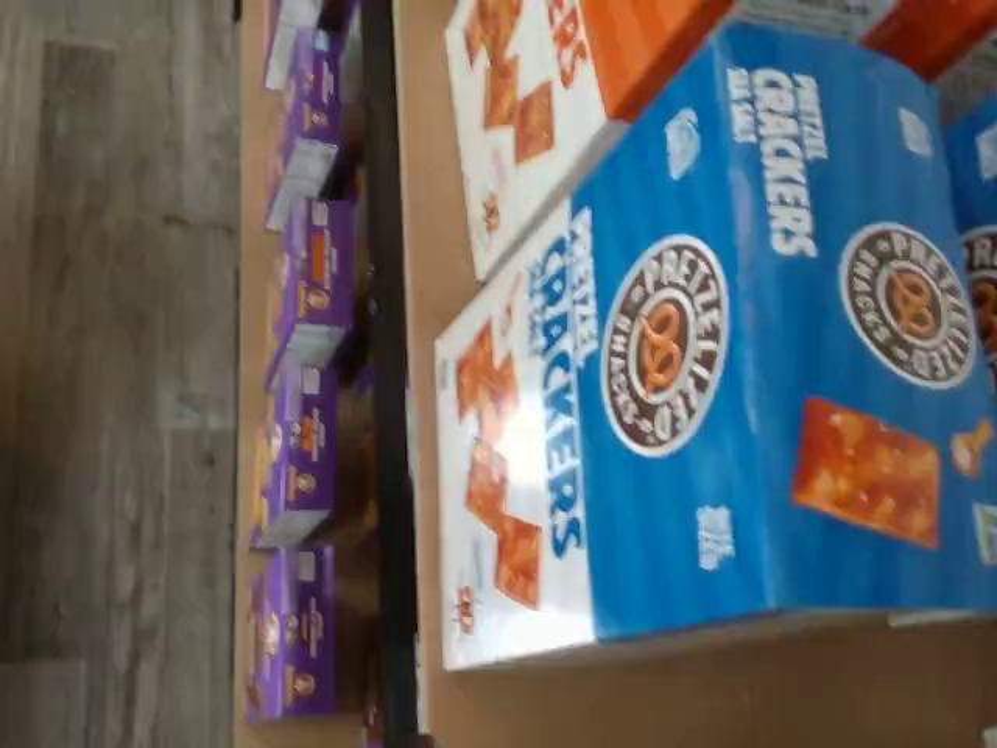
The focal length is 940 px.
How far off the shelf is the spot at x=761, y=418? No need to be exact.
21 centimeters
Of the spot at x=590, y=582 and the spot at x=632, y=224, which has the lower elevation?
the spot at x=590, y=582
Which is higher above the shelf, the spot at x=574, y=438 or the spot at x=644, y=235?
the spot at x=644, y=235
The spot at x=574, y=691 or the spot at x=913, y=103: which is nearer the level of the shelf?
the spot at x=574, y=691
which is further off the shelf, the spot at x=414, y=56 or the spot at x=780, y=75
the spot at x=780, y=75
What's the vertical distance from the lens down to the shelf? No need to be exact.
37 centimeters
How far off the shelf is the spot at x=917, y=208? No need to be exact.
22 centimeters
